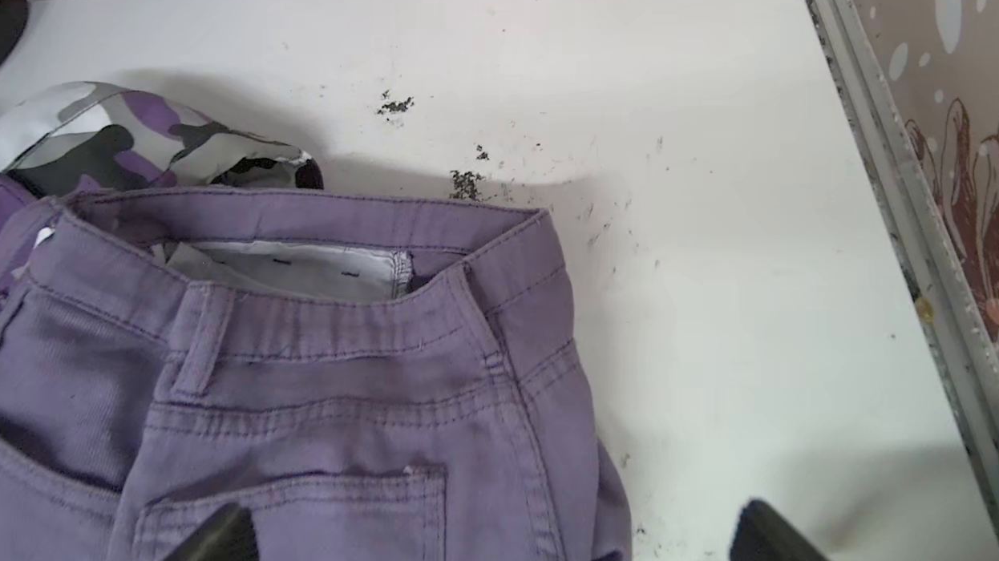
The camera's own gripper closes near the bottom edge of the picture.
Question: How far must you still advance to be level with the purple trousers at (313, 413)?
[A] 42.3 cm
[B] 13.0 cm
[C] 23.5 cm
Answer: [B] 13.0 cm

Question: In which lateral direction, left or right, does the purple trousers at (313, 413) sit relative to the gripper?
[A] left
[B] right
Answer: [A] left

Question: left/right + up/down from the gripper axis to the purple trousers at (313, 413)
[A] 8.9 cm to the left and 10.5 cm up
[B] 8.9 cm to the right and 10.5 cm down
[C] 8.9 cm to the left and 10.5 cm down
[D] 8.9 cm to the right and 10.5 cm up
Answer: [C] 8.9 cm to the left and 10.5 cm down

